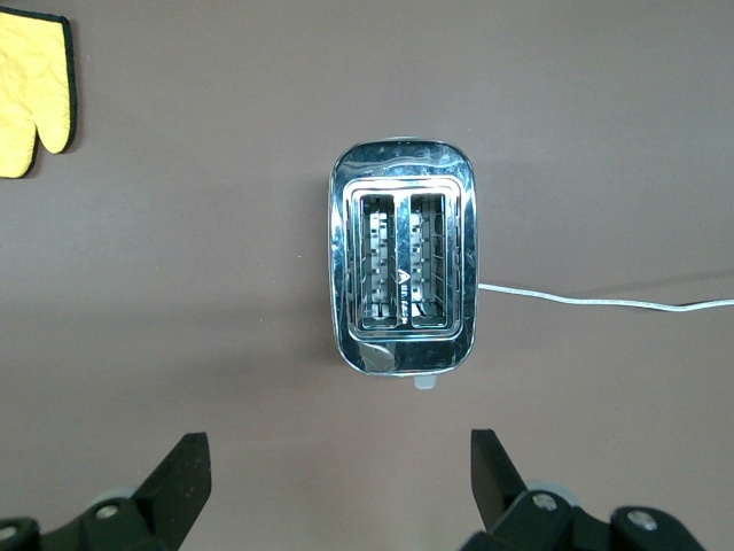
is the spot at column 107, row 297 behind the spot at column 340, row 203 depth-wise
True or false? true
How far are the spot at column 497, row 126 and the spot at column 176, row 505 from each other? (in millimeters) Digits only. 617
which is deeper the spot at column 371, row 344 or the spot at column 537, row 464 spot at column 537, row 464
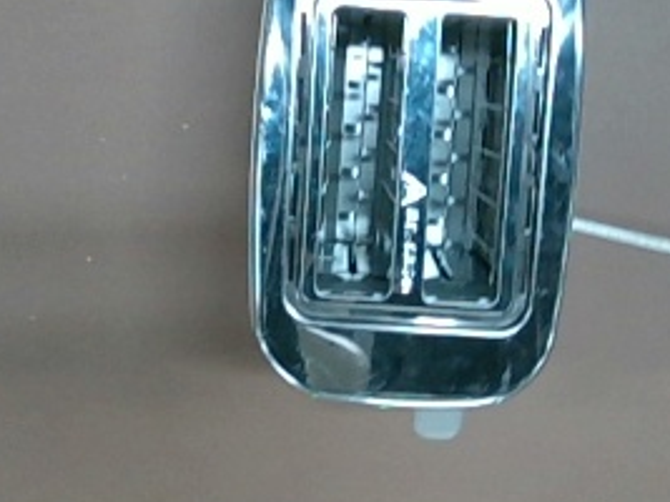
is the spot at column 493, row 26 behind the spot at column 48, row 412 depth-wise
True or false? false
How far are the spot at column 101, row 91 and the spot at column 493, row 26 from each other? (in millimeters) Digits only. 286
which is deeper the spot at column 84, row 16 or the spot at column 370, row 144 spot at column 84, row 16
